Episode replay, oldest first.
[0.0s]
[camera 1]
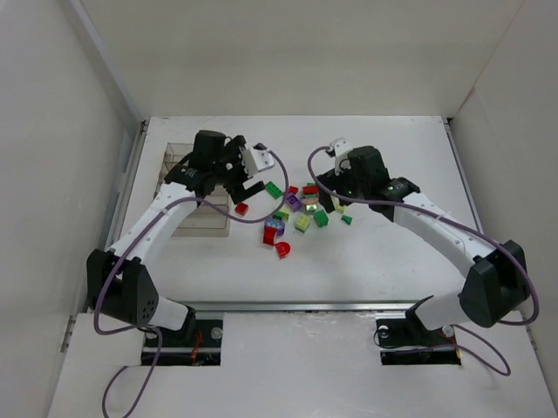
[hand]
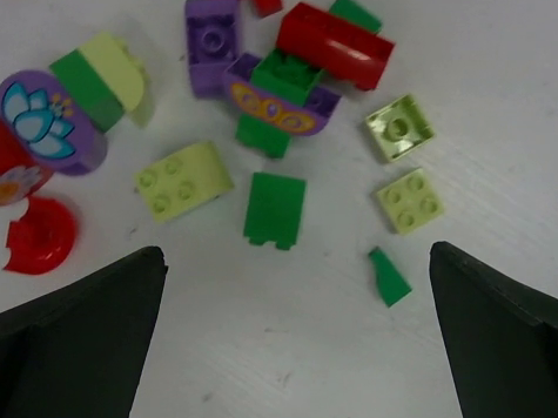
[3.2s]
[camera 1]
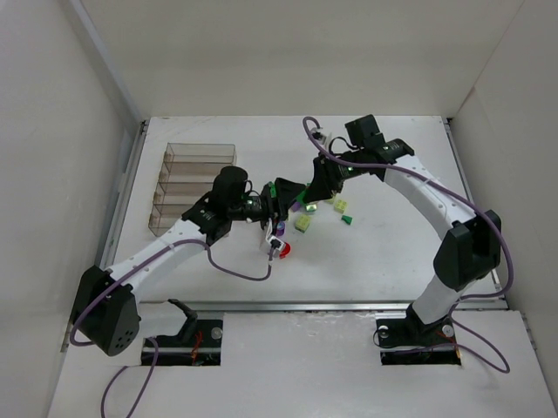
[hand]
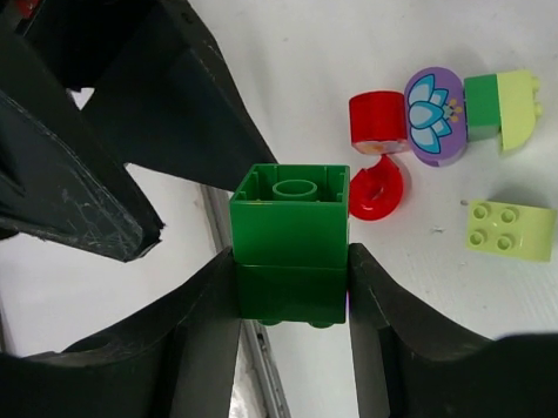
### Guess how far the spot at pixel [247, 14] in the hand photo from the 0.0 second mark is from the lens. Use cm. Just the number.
29.4

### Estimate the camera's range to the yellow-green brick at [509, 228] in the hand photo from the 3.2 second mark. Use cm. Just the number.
26.4

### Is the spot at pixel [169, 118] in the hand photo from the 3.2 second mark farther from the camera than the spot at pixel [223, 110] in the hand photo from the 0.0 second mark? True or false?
false

